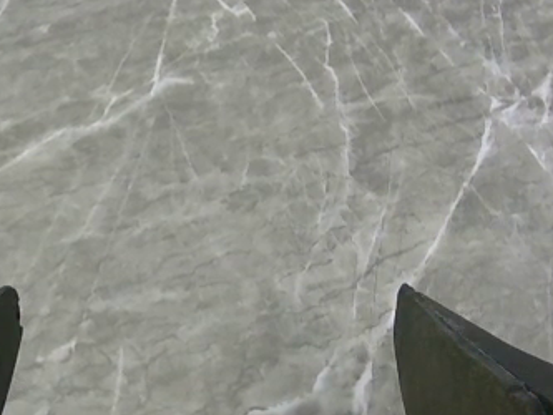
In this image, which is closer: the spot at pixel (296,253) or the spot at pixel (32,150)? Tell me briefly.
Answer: The spot at pixel (296,253).
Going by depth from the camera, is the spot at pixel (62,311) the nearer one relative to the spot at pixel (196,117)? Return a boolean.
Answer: True
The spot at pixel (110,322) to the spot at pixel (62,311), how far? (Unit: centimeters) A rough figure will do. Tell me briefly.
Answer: They're about 2 centimetres apart.
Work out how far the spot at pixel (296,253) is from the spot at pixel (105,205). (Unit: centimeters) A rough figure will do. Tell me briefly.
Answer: Estimated: 10 centimetres.
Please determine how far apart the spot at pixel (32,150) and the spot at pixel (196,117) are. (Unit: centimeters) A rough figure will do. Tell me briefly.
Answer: It's about 9 centimetres.
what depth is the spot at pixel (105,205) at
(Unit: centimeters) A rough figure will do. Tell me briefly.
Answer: Estimated at 31 centimetres.
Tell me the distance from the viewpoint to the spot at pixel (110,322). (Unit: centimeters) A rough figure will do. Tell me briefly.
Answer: The spot at pixel (110,322) sits about 27 centimetres away.
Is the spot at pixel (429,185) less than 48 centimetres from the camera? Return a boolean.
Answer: True
